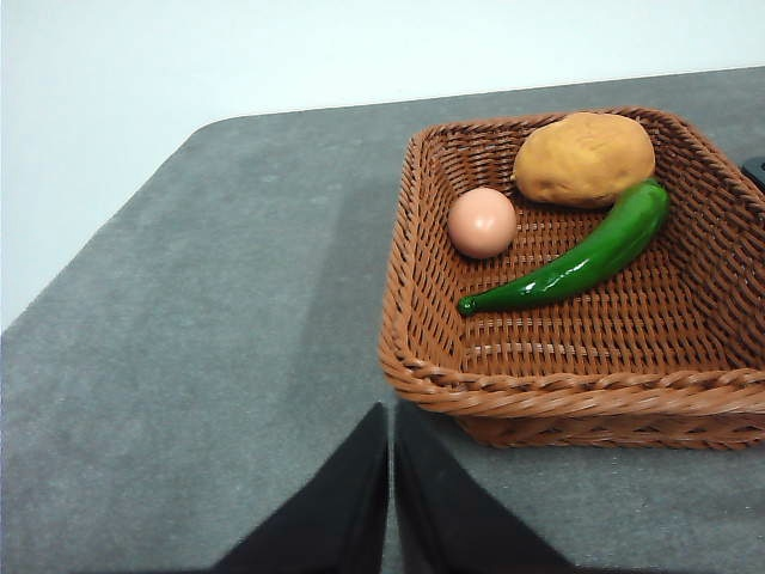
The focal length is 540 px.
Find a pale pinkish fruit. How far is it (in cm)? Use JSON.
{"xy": [481, 224], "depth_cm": 33.0}
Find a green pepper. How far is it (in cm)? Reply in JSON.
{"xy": [573, 261], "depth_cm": 30.4}
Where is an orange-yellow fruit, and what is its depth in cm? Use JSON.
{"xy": [585, 159], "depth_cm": 35.6}
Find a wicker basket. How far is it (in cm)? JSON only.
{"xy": [573, 389], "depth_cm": 19.7}
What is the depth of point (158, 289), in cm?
39.2
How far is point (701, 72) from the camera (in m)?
0.687
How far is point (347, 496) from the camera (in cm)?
8.3
